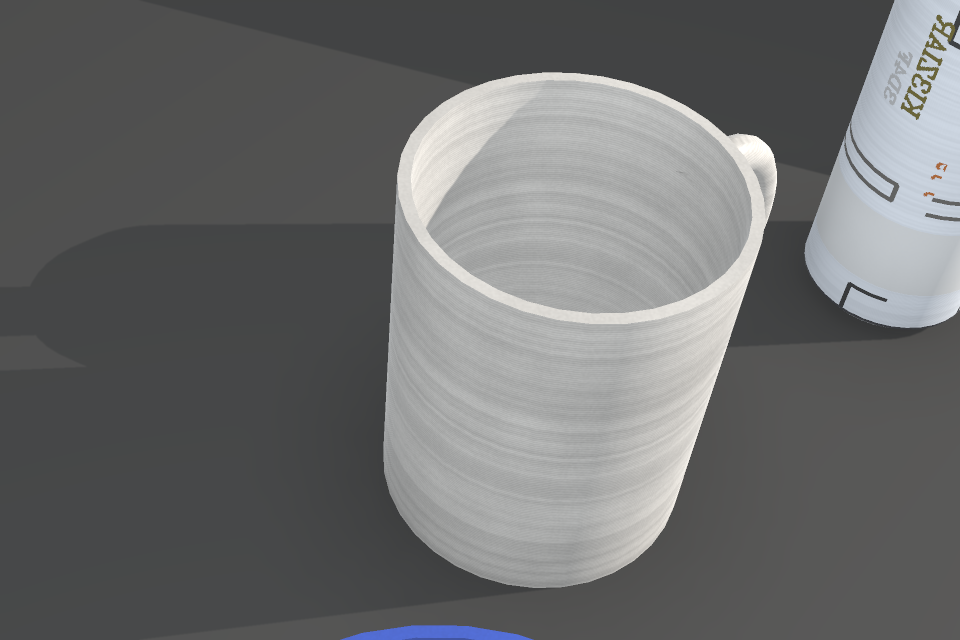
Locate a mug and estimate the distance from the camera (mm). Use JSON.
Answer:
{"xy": [541, 391], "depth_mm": 293}

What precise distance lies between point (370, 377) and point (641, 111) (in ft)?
0.38

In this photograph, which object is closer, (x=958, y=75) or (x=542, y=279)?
(x=958, y=75)

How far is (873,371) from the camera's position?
412 millimetres

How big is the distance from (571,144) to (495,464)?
0.281 feet

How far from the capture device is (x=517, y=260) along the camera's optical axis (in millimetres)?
374

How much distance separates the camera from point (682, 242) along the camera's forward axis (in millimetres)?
346

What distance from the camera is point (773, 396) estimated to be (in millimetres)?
402

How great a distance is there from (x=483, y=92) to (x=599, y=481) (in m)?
0.10

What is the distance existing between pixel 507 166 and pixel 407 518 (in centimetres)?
9.7

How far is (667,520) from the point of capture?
0.37 metres

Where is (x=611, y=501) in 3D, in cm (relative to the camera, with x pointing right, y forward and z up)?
(3.2, 32.7, -4.4)

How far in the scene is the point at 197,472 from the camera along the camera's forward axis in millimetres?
367

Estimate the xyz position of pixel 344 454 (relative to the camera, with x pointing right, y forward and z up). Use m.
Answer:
(-0.038, 0.375, -0.037)

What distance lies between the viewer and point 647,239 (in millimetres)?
356

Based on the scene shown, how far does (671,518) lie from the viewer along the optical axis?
36.9 centimetres

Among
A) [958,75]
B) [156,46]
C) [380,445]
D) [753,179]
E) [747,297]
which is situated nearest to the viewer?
[753,179]

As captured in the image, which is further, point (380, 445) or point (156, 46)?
point (156, 46)
